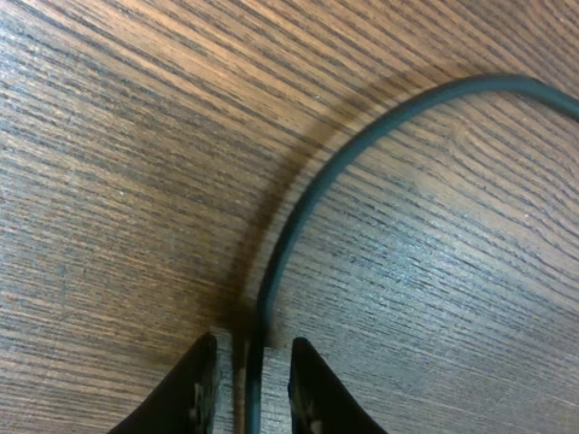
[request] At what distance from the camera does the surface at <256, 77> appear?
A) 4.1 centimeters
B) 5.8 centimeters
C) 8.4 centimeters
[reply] C
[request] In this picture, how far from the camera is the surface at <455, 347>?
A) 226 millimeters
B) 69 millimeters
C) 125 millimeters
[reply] C
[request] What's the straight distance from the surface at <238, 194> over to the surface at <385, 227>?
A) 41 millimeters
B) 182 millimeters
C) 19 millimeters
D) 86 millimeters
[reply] A
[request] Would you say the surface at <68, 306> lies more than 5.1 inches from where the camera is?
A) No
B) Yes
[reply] A
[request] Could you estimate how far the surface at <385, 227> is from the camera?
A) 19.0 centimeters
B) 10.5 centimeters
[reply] B
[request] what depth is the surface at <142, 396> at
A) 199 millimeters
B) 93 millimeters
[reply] B
